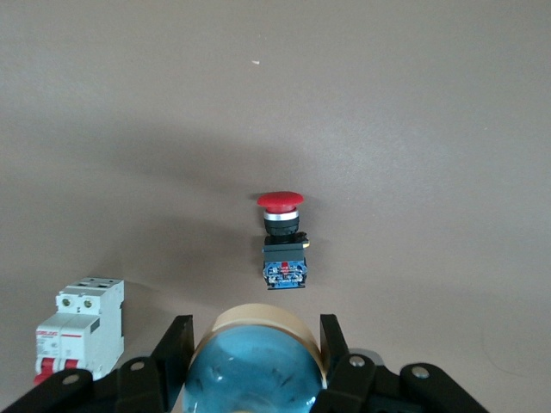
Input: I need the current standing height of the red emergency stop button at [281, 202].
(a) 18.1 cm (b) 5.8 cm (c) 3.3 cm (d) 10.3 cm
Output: (c) 3.3 cm
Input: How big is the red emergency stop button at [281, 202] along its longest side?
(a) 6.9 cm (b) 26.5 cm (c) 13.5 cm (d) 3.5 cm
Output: (d) 3.5 cm
